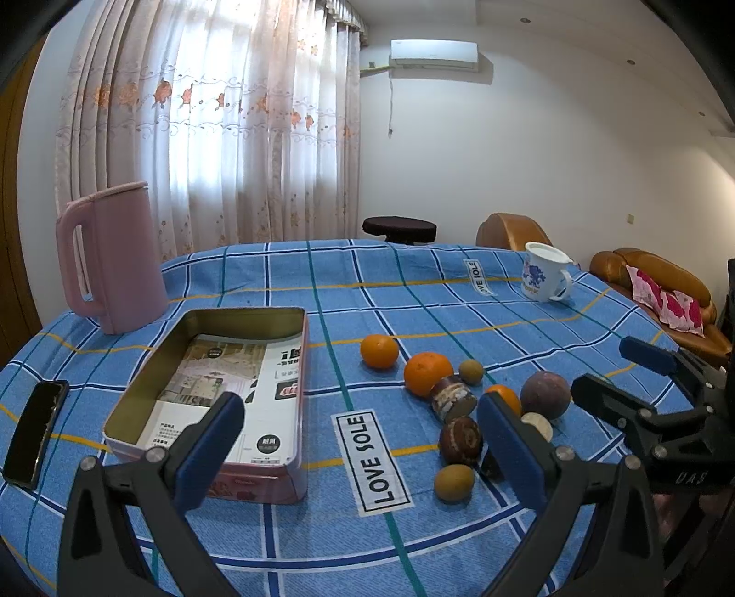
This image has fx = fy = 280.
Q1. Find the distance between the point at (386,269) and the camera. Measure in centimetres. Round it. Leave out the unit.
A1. 49

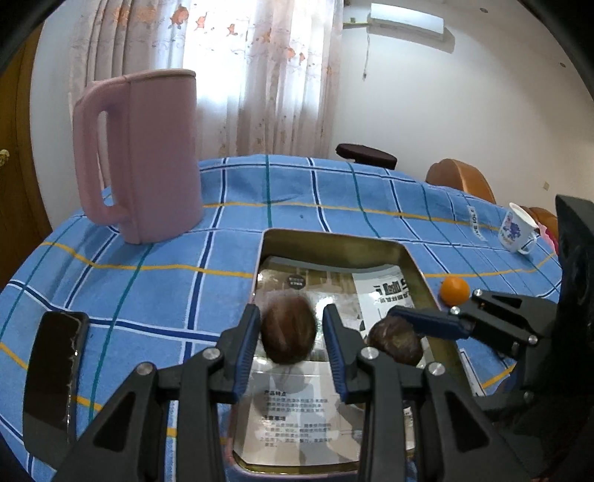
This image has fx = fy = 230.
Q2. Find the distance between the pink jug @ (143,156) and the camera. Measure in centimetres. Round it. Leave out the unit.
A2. 20

